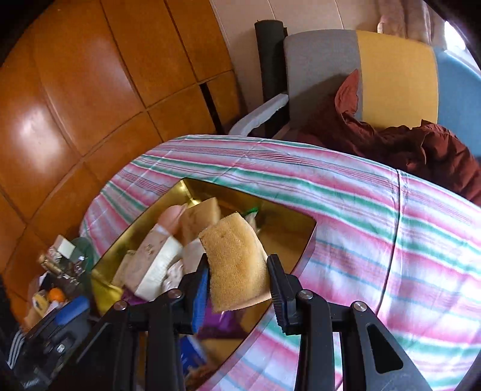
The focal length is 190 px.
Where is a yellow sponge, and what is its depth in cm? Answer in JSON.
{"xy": [236, 254], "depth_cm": 10.2}
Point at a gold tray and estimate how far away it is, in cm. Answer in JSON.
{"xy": [286, 234], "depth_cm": 25.7}
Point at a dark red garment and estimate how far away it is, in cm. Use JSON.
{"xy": [328, 127], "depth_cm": 55.3}
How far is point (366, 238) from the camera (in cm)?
20.8
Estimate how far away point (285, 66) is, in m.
0.737
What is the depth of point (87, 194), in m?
0.605
